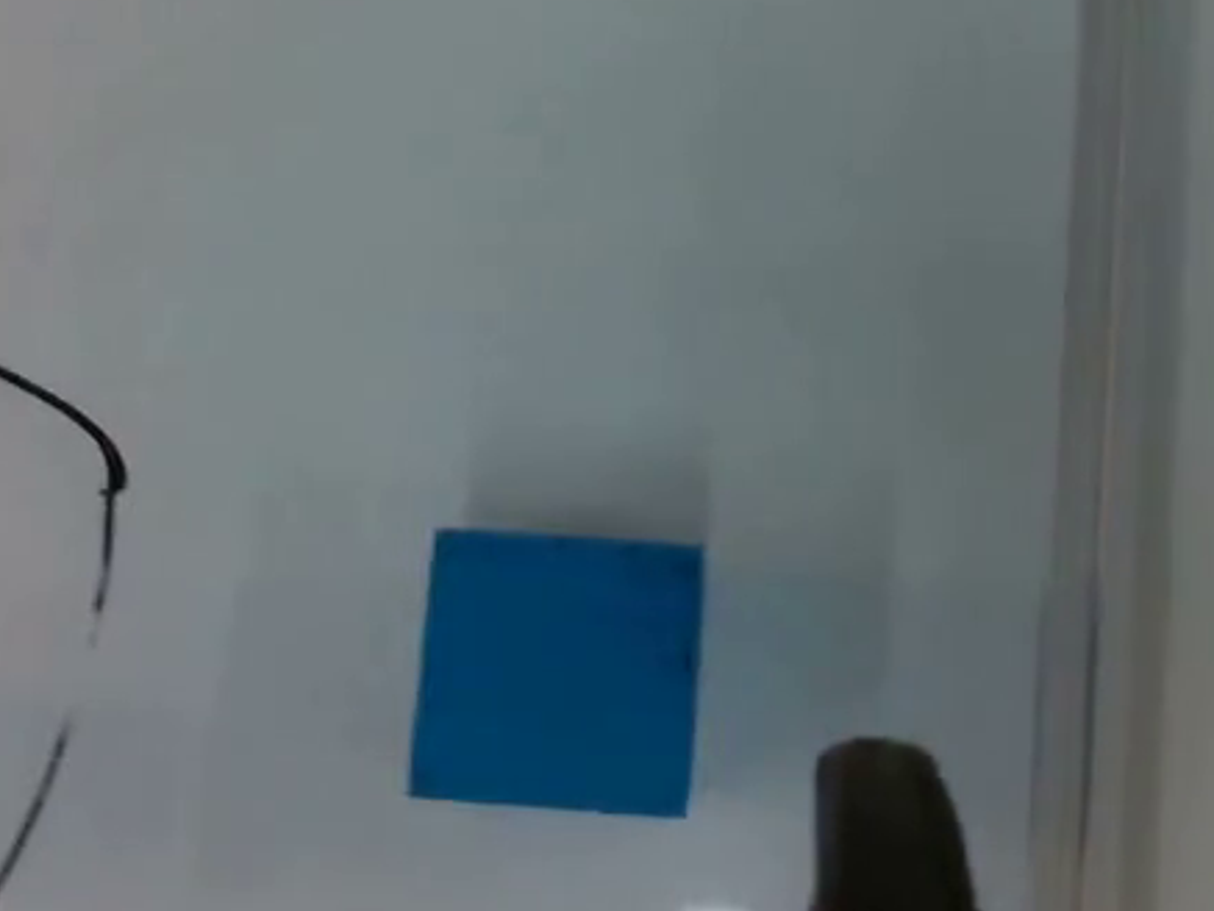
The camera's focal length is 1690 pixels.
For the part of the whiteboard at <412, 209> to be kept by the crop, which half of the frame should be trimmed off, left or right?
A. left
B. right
B. right
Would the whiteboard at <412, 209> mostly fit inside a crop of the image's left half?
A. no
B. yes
B. yes
